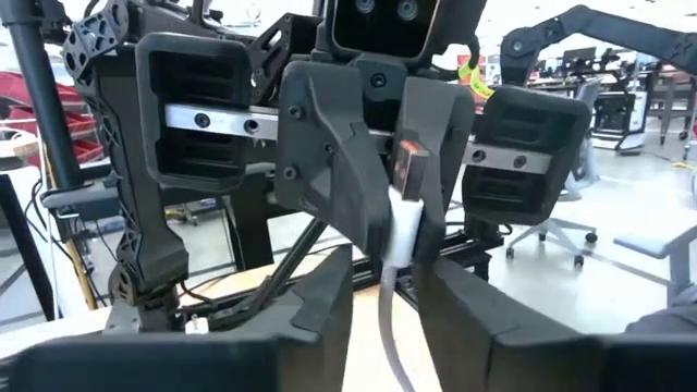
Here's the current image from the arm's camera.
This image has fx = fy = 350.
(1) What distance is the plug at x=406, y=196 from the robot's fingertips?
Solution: 2.4 centimetres, roughly.
